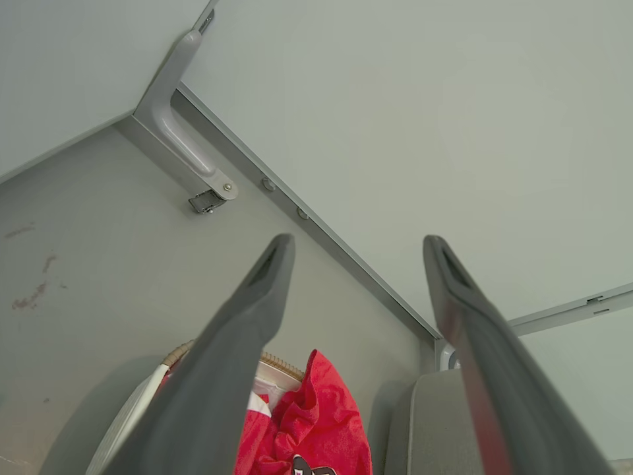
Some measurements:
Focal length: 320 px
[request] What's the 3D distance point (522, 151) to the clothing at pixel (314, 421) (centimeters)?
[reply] Approximately 54.6 cm
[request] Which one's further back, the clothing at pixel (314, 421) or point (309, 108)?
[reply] Point (309, 108)
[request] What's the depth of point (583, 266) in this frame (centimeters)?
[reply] Approximately 63.7 cm
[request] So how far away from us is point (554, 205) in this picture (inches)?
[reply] Approximately 22.4 in
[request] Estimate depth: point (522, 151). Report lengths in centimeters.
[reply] Approximately 52.2 cm
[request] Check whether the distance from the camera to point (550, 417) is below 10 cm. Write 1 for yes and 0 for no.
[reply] 1
